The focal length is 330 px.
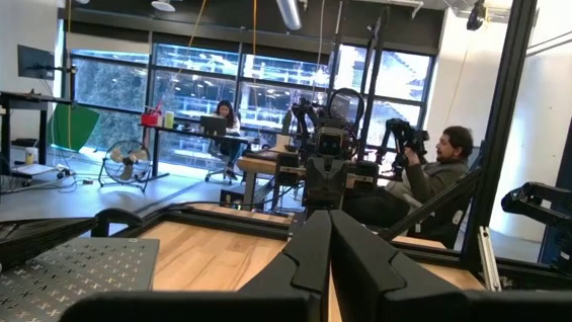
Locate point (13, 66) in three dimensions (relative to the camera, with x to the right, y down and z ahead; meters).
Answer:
(-3.245, -1.127, 4.055)

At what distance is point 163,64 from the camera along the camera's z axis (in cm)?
484.2

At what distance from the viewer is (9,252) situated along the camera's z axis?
0.819ft

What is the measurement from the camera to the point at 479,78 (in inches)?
165.30

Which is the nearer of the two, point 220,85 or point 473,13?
point 473,13

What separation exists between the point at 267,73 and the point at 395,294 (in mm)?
4875

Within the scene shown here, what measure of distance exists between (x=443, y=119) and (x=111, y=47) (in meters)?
4.799

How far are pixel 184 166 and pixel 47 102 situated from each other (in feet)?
5.646

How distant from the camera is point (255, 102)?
479.2cm

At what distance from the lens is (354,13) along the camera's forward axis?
14.954 feet

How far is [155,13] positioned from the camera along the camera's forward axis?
4755 millimetres

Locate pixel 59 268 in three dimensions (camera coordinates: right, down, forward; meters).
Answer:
(-0.174, 0.083, 0.255)

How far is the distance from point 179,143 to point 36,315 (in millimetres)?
4661

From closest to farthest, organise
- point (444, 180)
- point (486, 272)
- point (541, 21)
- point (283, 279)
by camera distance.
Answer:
1. point (283, 279)
2. point (486, 272)
3. point (444, 180)
4. point (541, 21)

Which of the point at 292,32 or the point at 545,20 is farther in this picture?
the point at 292,32

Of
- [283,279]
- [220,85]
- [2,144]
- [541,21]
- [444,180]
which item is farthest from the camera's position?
[220,85]

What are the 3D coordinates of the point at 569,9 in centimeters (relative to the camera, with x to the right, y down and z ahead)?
(300.1, -160.4, 335.2)

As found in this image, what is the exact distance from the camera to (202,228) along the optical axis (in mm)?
774

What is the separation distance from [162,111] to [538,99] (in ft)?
15.924

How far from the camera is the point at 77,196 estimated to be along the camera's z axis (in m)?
3.483

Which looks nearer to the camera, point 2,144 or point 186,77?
point 2,144

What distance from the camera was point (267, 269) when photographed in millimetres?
66

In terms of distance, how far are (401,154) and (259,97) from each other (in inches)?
119.15
